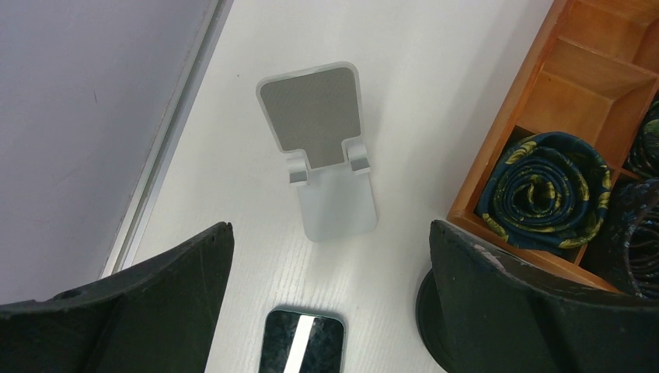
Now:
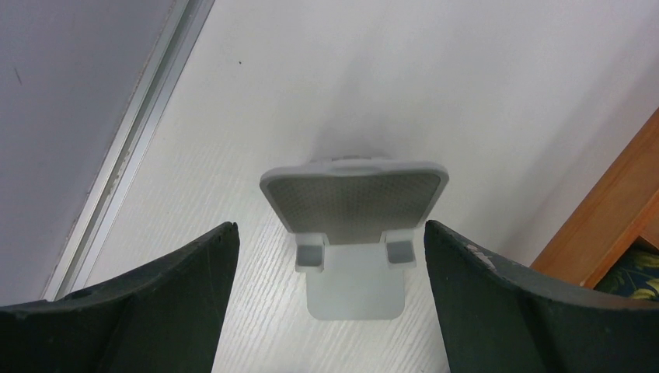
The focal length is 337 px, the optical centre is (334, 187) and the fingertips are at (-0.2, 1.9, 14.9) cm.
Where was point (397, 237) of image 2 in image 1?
[354, 150]
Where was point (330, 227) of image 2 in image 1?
[305, 141]
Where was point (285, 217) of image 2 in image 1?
[275, 132]
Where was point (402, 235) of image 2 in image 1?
[356, 148]
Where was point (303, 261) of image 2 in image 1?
[294, 180]
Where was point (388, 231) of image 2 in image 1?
[345, 140]
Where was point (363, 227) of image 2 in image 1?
[327, 136]
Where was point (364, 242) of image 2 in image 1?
[335, 161]
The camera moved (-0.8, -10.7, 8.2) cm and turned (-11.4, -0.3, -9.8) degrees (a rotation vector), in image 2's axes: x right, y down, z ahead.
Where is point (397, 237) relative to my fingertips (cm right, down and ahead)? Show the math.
In image 1: (354, 150)
Lens distortion: small
Corrected for the turn = (354, 150) rotated by (11.4, 0.3, 9.8) degrees = (369, 84)
Shift in y = 84 - 237 = -153 px
Pixels from centre = 84 - 187 = -103 px
Depth = (focal length × move down - pixels from centre × move ahead) / shift = (337 × (-10.7) - (-103) × 8.2) / (-153) = (-3605.9 - (-844.6)) / (-153) = -2761.3 / (-153) = 18.0 cm
Right of the camera = (x - centre x) × depth / focal length = (397 - 334) × 18.0 / 337 = 3.4 cm
Down from the camera = (y - centre y) × depth / focal length = (237 - 187) × 18.0 / 337 = 2.7 cm
From the fingertips = (right, down, depth) - fingertips = (3.4, 2.7, 18.0) - (-0.2, 1.9, 14.9) = (3.6, 0.8, 3.1) cm
Would the fingertips close on that exact spot? no
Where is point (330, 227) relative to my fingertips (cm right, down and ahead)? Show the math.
In image 1: (305, 141)
Lens distortion: small
Corrected for the turn = (305, 141) rotated by (11.4, 0.3, 9.8) degrees = (320, 66)
Shift in y = 66 - 227 = -161 px
Pixels from centre = 66 - 187 = -121 px
Depth = (focal length × move down - pixels from centre × move ahead) / shift = (337 × (-10.7) - (-121) × 8.2) / (-161) = (-3605.9 - (-992.2)) / (-161) = -2613.7 / (-161) = 16.2 cm
Right of the camera = (x - centre x) × depth / focal length = (330 - 334) × 16.2 / 337 = -0.2 cm
Down from the camera = (y - centre y) × depth / focal length = (227 - 187) × 16.2 / 337 = 1.9 cm
From the fingertips = (right, down, depth) - fingertips = (-0.2, 1.9, 16.2) - (-0.2, 1.9, 14.9) = (0.0, 0.0, 1.3) cm
Would the fingertips close on that exact spot? maybe
